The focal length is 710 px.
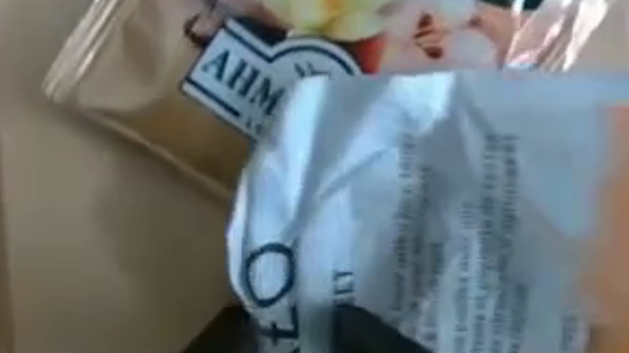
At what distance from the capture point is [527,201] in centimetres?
10.2

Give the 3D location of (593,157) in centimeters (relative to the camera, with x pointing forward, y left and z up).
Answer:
(10.3, -3.8, 0.2)

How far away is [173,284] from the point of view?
3.94 inches

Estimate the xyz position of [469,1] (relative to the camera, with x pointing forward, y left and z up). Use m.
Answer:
(0.103, -0.021, 0.024)

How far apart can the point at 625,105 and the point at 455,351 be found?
0.041 metres

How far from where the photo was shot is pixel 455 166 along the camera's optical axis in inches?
3.90

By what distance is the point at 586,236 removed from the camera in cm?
10.4

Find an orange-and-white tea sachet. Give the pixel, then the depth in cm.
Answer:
(551, 258), 10.3 cm

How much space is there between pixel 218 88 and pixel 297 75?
11mm

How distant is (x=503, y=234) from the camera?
10.1cm

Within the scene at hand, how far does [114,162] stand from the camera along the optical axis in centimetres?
9.6

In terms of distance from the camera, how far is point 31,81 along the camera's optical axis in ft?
0.303

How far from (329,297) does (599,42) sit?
0.060 meters

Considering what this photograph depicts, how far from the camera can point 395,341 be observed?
91 millimetres
